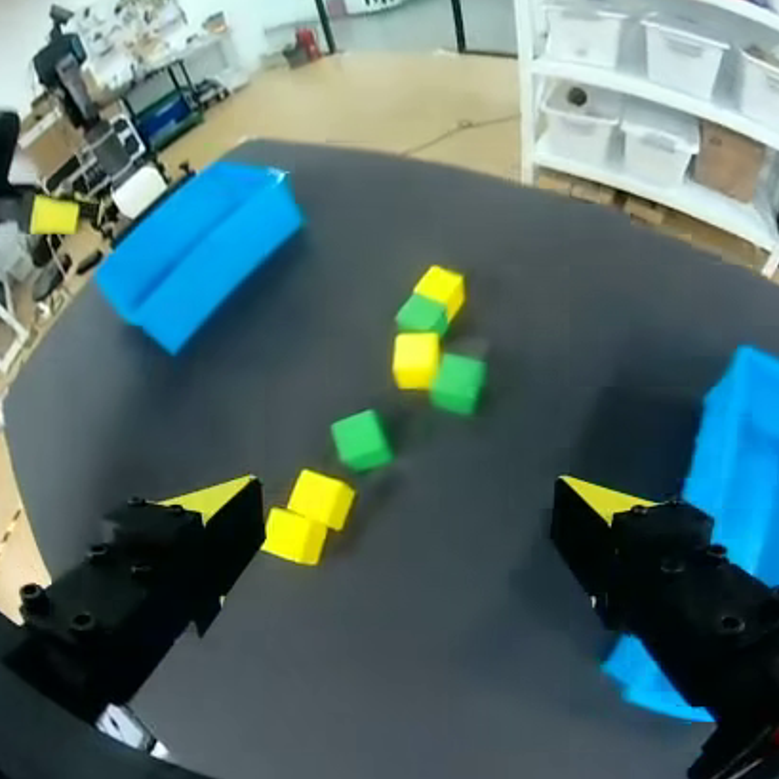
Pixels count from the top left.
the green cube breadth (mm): 35
